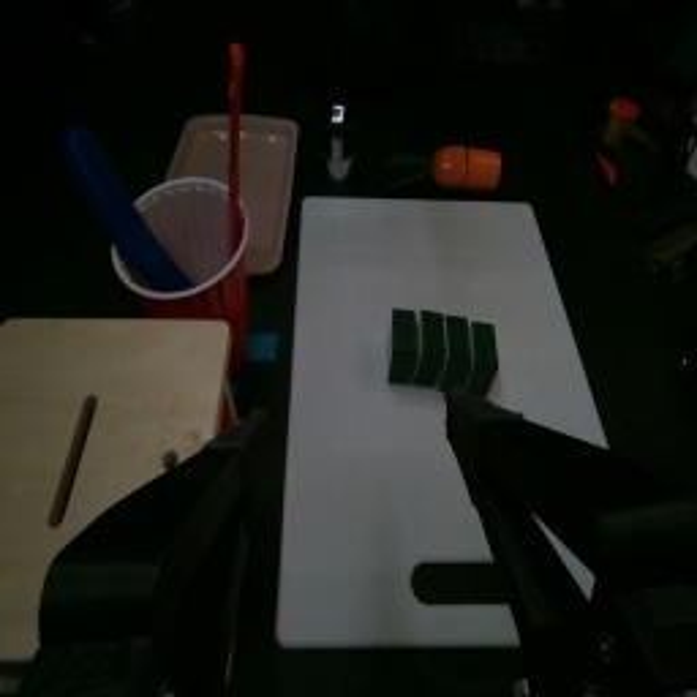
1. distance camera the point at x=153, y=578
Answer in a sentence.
It's roughly 6.9 centimetres from the lens.
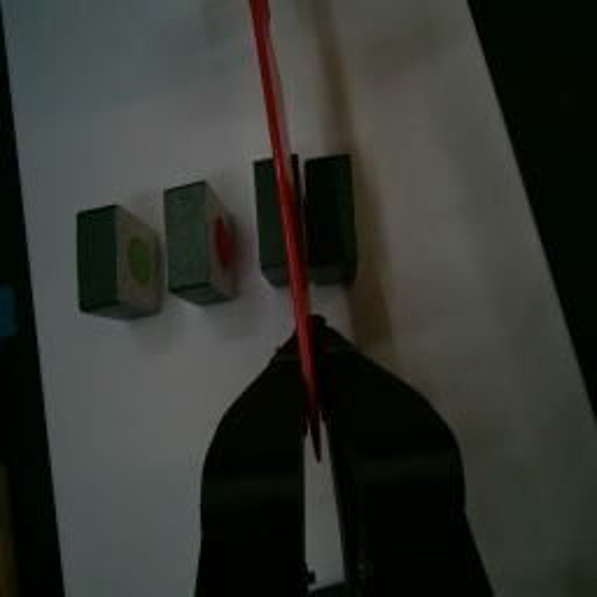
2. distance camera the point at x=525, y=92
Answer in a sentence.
It's roughly 17.0 centimetres from the lens.
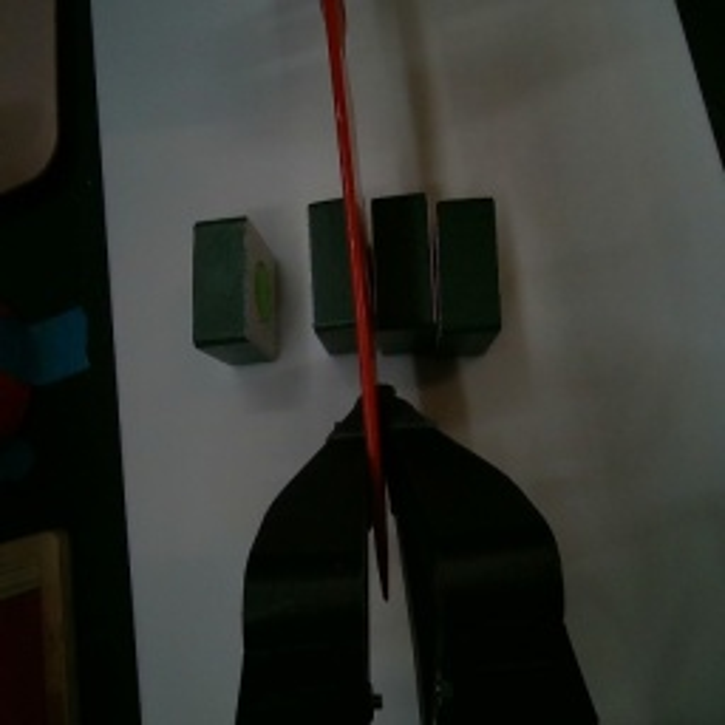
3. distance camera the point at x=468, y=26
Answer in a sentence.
It's roughly 18.8 centimetres from the lens.
